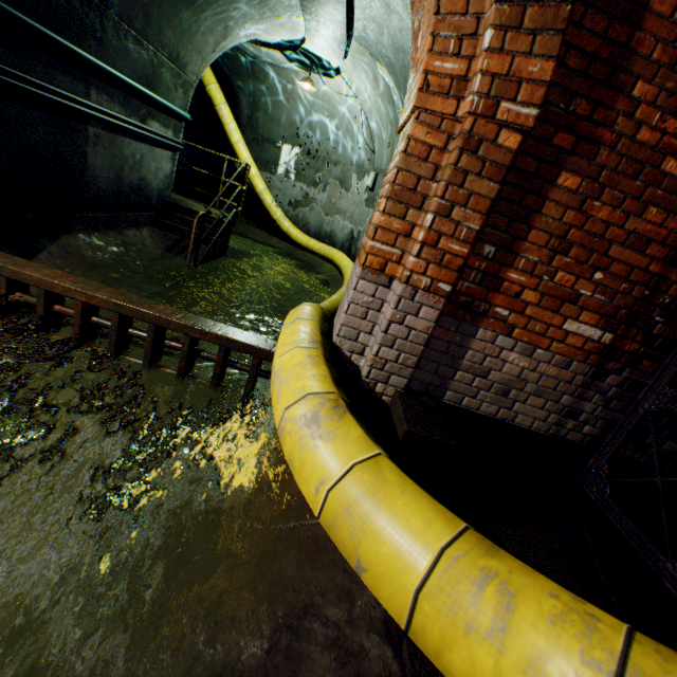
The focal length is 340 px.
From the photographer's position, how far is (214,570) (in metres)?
1.71

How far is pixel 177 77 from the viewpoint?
5.97 meters

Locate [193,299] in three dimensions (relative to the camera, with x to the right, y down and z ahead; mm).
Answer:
(-2268, -602, 5277)

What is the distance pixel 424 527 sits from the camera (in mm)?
1144

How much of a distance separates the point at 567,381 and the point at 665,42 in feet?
6.91

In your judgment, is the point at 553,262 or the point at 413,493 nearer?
the point at 413,493

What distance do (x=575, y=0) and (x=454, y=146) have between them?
0.90 m

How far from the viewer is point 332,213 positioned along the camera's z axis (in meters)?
10.7

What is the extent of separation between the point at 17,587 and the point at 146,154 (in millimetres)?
6507

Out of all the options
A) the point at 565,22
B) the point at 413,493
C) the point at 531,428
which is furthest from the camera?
the point at 531,428

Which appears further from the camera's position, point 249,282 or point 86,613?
point 249,282

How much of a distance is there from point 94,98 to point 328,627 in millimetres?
6283

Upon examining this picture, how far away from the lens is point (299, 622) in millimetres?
1515

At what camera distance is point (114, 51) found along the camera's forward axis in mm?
4527

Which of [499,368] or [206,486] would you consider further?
[499,368]

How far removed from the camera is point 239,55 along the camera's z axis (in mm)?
9047

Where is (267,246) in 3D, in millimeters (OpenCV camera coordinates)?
(-2304, -2952, 10922)

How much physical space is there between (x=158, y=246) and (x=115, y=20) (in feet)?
10.1

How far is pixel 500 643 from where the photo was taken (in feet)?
2.86

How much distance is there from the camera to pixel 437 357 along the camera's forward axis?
2.57 m

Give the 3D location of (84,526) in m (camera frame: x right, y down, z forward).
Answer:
(-1.42, 1.05, 1.88)

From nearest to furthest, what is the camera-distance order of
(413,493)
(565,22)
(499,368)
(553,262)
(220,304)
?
(413,493) < (565,22) < (553,262) < (499,368) < (220,304)

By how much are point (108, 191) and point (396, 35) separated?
4.99 metres
